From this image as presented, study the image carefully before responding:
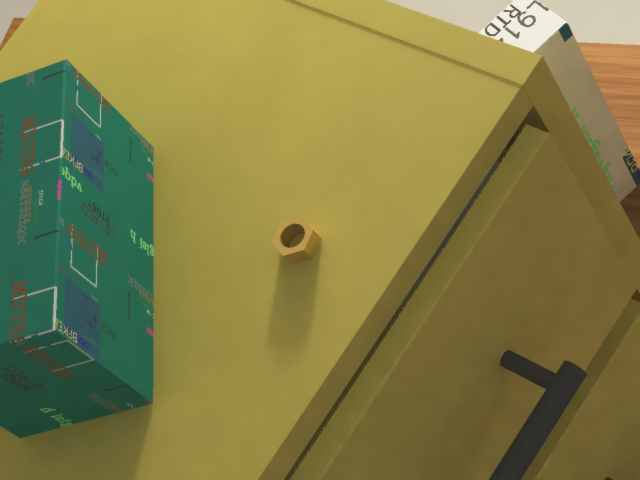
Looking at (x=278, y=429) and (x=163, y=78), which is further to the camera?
(x=163, y=78)

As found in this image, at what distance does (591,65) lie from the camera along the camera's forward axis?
996mm

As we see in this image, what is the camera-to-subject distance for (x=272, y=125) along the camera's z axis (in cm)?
63.1

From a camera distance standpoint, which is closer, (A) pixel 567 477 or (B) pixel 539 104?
(B) pixel 539 104

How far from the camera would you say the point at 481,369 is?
0.621 meters

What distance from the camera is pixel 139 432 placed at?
23.01 inches

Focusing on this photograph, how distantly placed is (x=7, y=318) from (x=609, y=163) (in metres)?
0.470

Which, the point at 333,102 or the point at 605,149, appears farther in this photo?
the point at 605,149

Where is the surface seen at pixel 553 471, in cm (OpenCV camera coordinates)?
(11.2, 11.1, 70.9)

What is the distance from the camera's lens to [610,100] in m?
0.976

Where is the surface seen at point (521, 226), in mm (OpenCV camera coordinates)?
(82, -5, 601)

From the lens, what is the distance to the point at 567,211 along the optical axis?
625mm

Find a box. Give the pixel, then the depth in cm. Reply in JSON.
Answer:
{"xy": [72, 254], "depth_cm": 55.9}

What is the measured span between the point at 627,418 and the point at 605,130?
0.670 feet

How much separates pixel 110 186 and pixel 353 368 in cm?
12.6

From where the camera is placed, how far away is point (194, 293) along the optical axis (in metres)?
0.606

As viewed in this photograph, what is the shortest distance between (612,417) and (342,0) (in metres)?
0.253

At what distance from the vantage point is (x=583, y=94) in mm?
848
